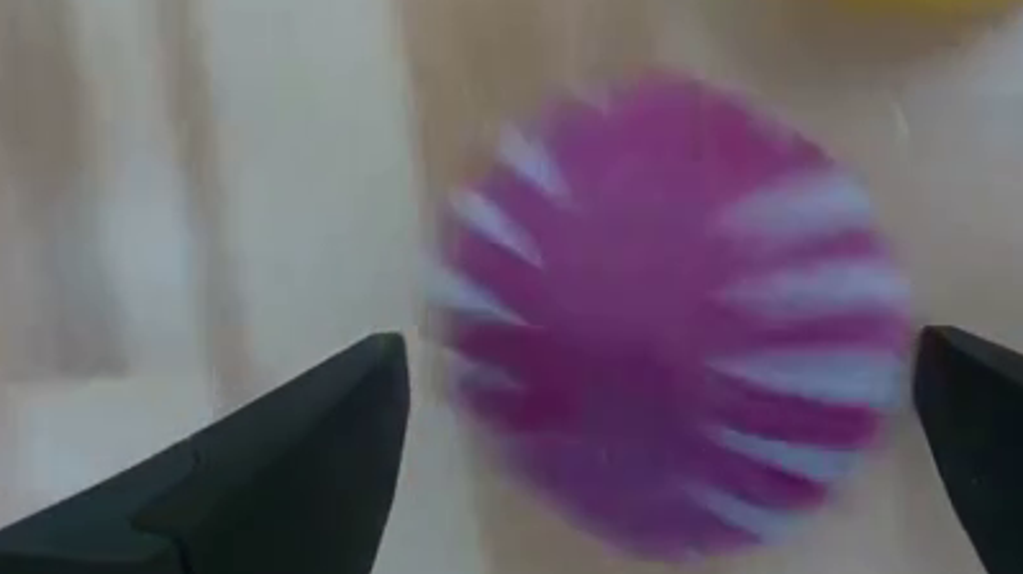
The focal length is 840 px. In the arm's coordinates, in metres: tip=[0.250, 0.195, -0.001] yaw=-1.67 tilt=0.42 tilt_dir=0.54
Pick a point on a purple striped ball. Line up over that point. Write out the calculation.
Purple striped ball: at (670, 288)
Spot straight below the gripper: (665, 358)
Error right in the image ≈ 0.004 m
Error up in the image ≈ 0.011 m
Image right, in the arm's axes = (cos(yaw), sin(yaw)) = (cos(-1.67), sin(-1.67)) = (-0.099, -0.995)
Image up, in the arm's axes = (-sin(yaw), cos(yaw)) = (0.995, -0.099)
Move = error right · image right + error up · image up = 0.004 · (-0.099, -0.995) + 0.011 · (0.995, -0.099) = (0.011, -0.005) m
Goal = tip + move = (0.250, 0.195) + (0.011, -0.005) = (0.261, 0.190) m
Length of the move = √(0.011² + (-0.005)²) = 0.012 m
Lined up already (within 0.02 m)? 0.012 < 0.02, so yes
